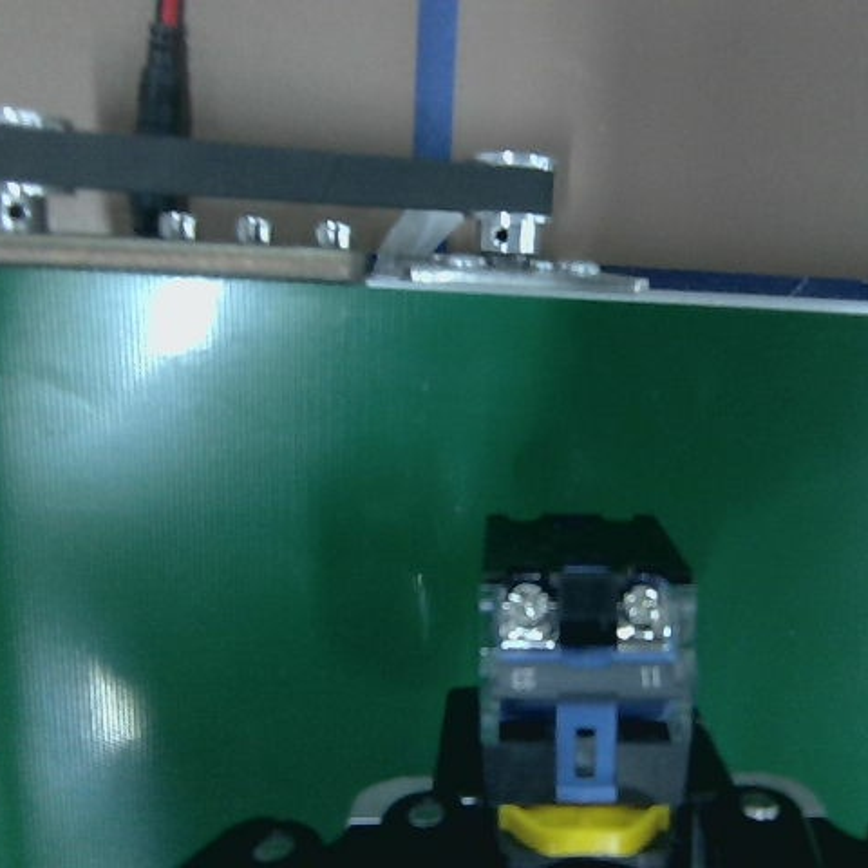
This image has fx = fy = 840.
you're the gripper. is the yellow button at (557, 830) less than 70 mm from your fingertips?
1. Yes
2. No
1
